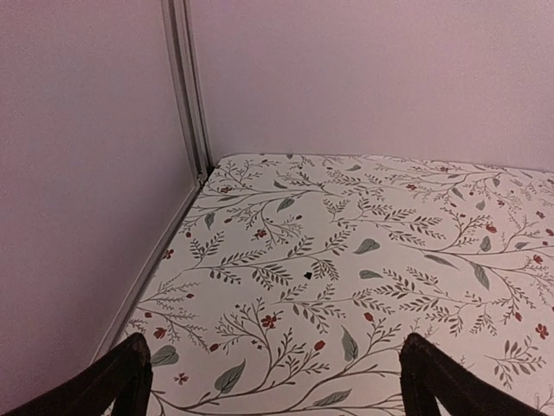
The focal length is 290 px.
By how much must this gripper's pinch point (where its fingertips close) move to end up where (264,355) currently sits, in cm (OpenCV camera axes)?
(-0.8, 6.6, 11.8)

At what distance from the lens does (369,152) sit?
1.511ft

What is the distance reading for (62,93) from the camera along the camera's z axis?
7.87 inches

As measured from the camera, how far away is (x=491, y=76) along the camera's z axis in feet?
1.130

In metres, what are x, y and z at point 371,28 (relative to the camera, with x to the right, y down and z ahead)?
(0.136, -0.245, 0.348)

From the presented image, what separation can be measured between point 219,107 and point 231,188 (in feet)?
0.471

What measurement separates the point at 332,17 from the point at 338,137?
0.186m

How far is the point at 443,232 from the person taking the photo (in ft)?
1.000

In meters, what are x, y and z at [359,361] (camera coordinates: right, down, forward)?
(0.066, 0.122, 0.199)

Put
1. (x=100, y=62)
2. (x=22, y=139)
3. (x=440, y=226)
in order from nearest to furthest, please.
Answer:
(x=22, y=139) → (x=100, y=62) → (x=440, y=226)

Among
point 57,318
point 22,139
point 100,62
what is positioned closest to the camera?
point 22,139

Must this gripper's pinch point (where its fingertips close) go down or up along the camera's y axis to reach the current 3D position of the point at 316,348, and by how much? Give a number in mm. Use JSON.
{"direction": "down", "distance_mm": 62}

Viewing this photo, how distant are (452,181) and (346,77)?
0.222m

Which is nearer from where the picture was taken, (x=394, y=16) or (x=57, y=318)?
(x=57, y=318)

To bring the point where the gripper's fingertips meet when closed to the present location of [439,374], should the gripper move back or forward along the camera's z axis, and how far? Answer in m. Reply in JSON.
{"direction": "back", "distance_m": 0.026}

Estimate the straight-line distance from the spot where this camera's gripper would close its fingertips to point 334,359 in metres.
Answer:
0.138

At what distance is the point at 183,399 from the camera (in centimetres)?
18.1

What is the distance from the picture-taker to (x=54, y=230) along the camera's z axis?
20.2cm

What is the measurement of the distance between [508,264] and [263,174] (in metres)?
0.349

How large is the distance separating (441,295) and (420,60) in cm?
32.4

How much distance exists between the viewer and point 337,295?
254 millimetres

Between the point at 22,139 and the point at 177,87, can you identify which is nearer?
the point at 22,139

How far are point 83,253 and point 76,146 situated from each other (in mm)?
101

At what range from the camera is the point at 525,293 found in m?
0.218

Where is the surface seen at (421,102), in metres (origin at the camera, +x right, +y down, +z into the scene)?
(0.224, -0.154, 0.397)

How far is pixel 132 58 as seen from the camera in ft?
0.964
